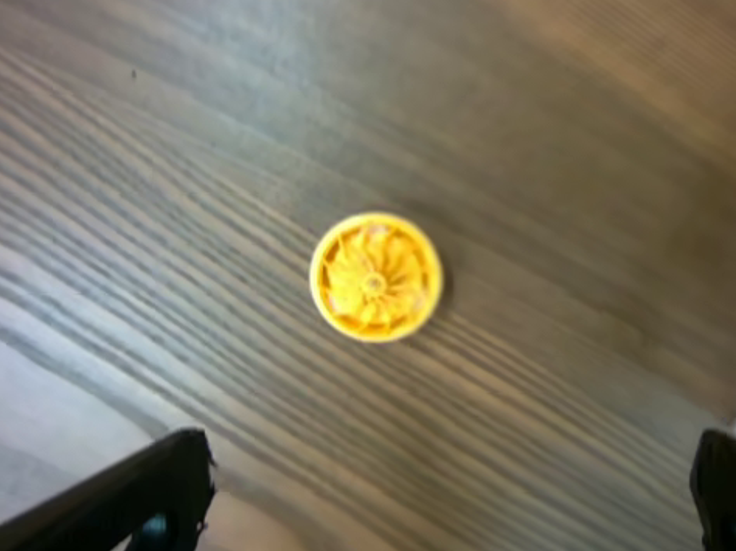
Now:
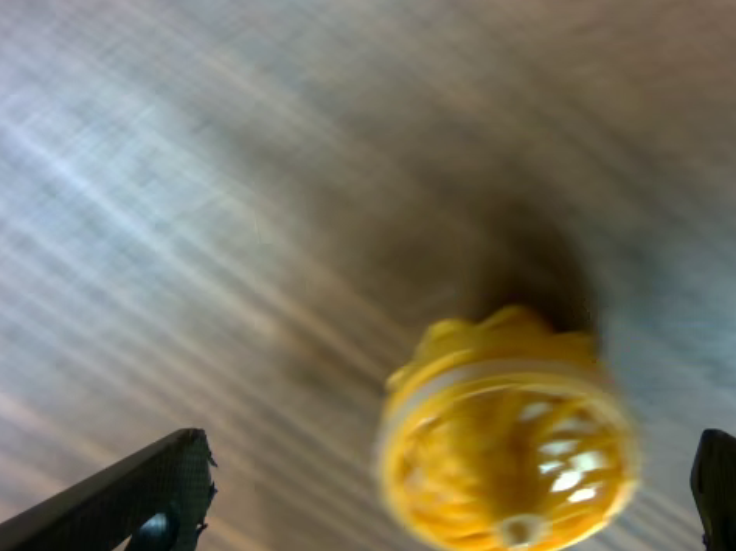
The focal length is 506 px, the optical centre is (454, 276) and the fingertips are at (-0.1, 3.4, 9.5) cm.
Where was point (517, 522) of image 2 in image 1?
[374, 278]
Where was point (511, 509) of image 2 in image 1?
[374, 272]
